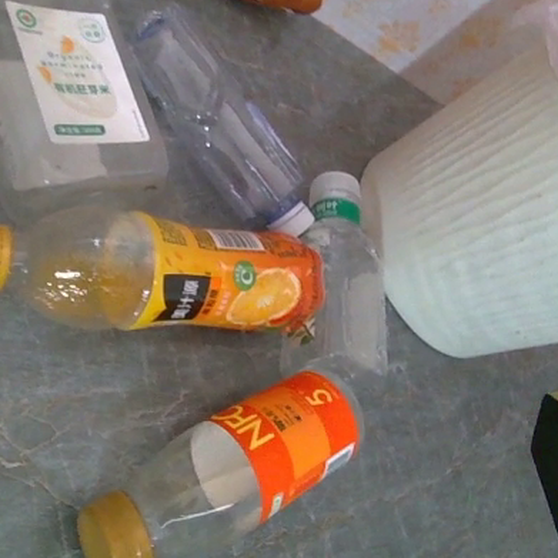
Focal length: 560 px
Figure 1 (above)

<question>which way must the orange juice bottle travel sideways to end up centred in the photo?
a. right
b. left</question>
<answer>a</answer>
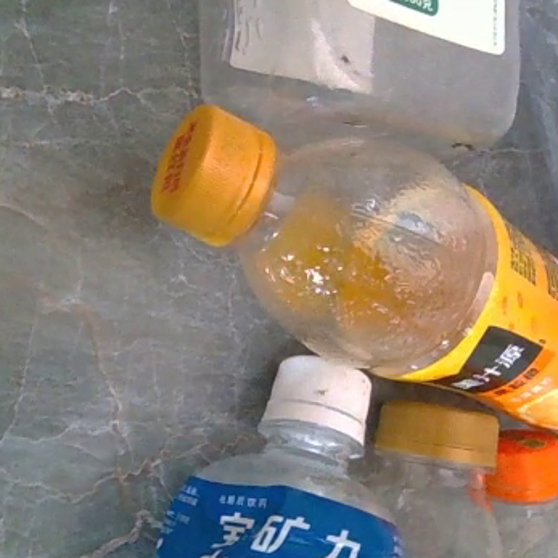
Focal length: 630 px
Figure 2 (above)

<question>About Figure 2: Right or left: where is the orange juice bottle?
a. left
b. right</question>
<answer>b</answer>
